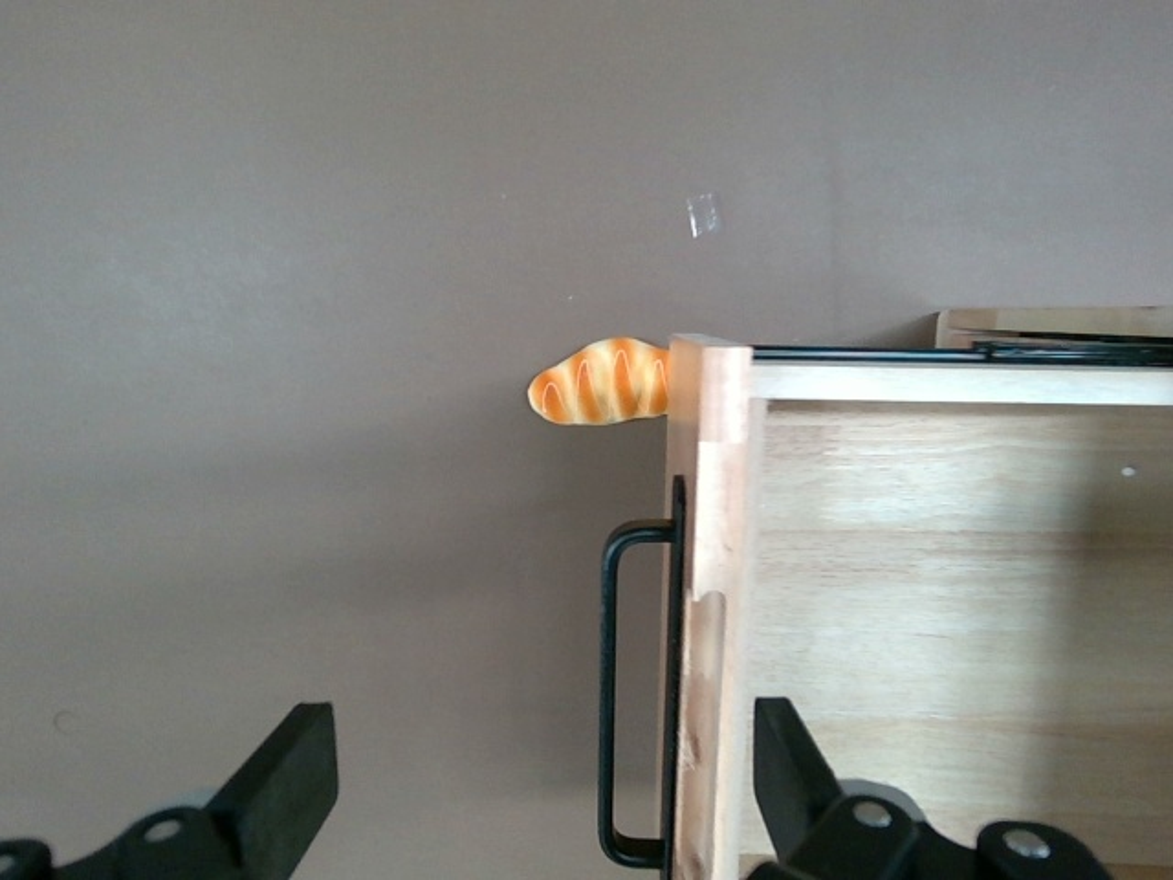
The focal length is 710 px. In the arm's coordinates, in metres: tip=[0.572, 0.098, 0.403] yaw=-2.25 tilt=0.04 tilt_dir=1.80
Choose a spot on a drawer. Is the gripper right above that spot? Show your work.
Drawer: pixel (955, 589)
Going straight down, the gripper lands at: (585, 421)
Gap right in the picture ≈ 0.193 m
Gap up in the picture ≈ -0.059 m
Picture right, in the arm's axes = (cos(yaw), sin(yaw)) = (cos(-2.25), sin(-2.25)) = (-0.628, -0.778)
Picture up, in the arm's axes = (-sin(yaw), cos(yaw)) = (0.778, -0.628)
Move = gap right * picture right + gap up * picture up = 0.193 * (-0.628, -0.778) + (-0.059) * (0.778, -0.628) = (-0.167, -0.113) m
New position = tip + move = (0.572, 0.098) + (-0.167, -0.113) = (0.405, -0.015) m
Length of the move = sqrt((-0.167)^2 + (-0.113)^2) = 0.202 m
Lined up (within 0.02 m)? 0.202 >= 0.02, so no
